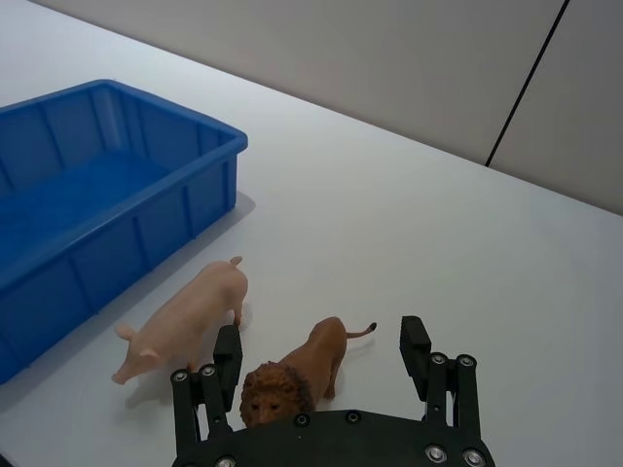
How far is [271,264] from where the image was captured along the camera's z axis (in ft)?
1.03

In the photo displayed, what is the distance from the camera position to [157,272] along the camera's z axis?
28.9 cm

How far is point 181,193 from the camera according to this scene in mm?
279

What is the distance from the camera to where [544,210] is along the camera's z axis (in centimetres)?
43.6

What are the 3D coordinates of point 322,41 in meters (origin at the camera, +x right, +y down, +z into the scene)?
(0.013, -0.264, 0.520)

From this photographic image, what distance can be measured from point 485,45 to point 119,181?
424 millimetres

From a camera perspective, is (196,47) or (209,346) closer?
(209,346)

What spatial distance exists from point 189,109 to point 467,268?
288mm

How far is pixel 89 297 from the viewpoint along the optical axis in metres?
0.24

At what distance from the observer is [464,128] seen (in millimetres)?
500

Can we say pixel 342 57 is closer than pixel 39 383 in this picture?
No

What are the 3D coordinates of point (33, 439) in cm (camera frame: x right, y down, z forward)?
(-14.5, 10.7, 19.7)

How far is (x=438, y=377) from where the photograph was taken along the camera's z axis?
0.14m

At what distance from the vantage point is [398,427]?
0.11 metres

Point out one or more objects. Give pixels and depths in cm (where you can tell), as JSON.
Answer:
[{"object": "pig", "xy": [186, 322], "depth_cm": 21.2}, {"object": "lion", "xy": [297, 374]}]

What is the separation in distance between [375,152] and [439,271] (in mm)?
202

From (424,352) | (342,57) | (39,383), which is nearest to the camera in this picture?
(424,352)

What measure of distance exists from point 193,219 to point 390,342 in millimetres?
178
